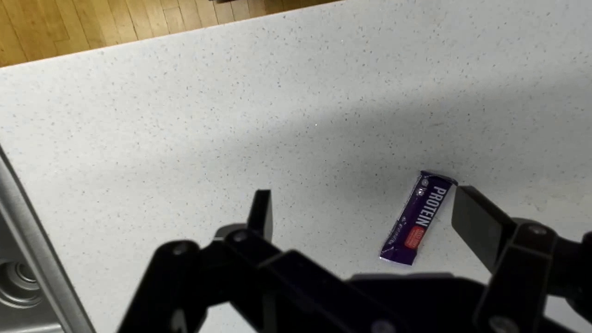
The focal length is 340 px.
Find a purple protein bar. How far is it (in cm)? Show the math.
Position in the image: (418, 219)
Edges: (403, 211), (429, 225)
Size in the image = √((429 − 403)² + (225 − 211)²) = 30 px
Physical size ≈ 3.9 cm
Distance from the camera = focal length × physical size ÷ size in the image = 340 × 3.9 ÷ 30 = 44.2 cm
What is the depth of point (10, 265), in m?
0.58
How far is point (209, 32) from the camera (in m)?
0.38
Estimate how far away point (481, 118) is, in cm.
41.6
